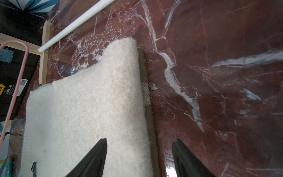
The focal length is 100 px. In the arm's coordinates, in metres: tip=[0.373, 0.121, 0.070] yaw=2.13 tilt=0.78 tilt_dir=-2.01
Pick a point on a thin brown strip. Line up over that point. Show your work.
Thin brown strip: pixel (147, 92)
Going straight down, the gripper lands at: (158, 130)
Gap right in the image ≈ -0.013 m
Gap up in the image ≈ 0.052 m
Image right, in the arm's axes = (cos(yaw), sin(yaw)) = (cos(2.13), sin(2.13)) = (-0.531, 0.848)
Image up, in the arm's axes = (-sin(yaw), cos(yaw)) = (-0.848, -0.531)
Move = gap right × image right + gap up × image up = -0.013 × (-0.531, 0.848) + 0.052 × (-0.848, -0.531) = (-0.037, -0.039) m
Target = tip + move = (0.373, 0.121) + (-0.037, -0.039) = (0.336, 0.082) m
Distance to move = √((-0.037)² + (-0.039)²) = 0.054 m
Lined up already (within 0.02 m)? 0.054 ≥ 0.02, so no
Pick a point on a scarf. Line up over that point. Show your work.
Scarf: pixel (84, 107)
Going straight down, the gripper lands at: (158, 130)
Gap right in the image ≈ -0.138 m
Gap up in the image ≈ 0.028 m
Image right, in the arm's axes = (cos(yaw), sin(yaw)) = (cos(2.13), sin(2.13)) = (-0.531, 0.848)
Image up, in the arm's axes = (-sin(yaw), cos(yaw)) = (-0.848, -0.531)
Move = gap right × image right + gap up × image up = -0.138 × (-0.531, 0.848) + 0.028 × (-0.848, -0.531) = (0.050, -0.132) m
Target = tip + move = (0.373, 0.121) + (0.050, -0.132) = (0.423, -0.011) m
Distance to move = √(0.050² + (-0.132)²) = 0.141 m
Lined up already (within 0.02 m)? 0.141 ≥ 0.02, so no
